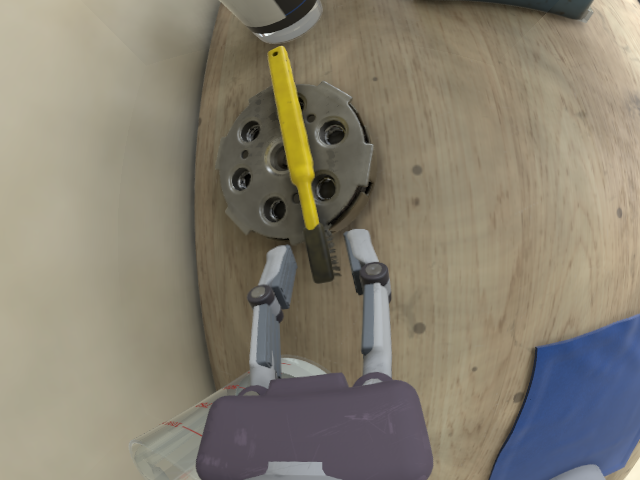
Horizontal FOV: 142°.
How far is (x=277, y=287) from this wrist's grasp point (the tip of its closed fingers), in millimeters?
27

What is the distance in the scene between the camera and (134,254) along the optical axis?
0.174m

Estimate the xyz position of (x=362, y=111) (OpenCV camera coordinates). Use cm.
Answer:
(3.3, -9.9, 18.0)

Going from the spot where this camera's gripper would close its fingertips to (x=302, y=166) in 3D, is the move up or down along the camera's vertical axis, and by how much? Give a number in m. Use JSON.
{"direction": "up", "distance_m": 0.054}

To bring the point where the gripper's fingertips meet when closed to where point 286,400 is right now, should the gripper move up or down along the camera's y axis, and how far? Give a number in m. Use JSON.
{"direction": "down", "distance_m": 0.025}

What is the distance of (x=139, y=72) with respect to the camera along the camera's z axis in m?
0.156

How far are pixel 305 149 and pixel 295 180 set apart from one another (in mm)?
19

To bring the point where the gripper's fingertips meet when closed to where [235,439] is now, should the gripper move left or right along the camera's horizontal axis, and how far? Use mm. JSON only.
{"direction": "left", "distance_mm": 19}

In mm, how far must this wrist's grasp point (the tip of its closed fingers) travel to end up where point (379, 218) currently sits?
73

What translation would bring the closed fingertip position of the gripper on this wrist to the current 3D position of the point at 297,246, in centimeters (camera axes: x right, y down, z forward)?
(-1.7, -0.8, 7.3)

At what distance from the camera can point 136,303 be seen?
6.77 inches

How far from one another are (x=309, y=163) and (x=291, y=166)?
0.034 ft

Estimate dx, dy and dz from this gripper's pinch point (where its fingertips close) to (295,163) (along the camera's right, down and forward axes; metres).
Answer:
(-0.013, -0.056, 0.011)

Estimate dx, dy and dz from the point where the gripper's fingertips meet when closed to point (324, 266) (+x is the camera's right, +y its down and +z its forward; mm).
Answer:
(3, 1, 7)

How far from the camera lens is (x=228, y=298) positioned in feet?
0.748

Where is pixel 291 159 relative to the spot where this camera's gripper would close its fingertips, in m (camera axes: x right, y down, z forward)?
(-0.016, -0.059, 0.011)

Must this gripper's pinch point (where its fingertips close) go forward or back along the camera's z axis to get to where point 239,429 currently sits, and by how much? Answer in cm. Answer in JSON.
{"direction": "back", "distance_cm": 8.3}

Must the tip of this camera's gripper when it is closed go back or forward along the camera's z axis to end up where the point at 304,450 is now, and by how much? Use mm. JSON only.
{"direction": "back", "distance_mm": 89}

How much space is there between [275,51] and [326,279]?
0.156m

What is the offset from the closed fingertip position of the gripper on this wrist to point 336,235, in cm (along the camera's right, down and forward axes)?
(1.3, -1.6, 6.3)
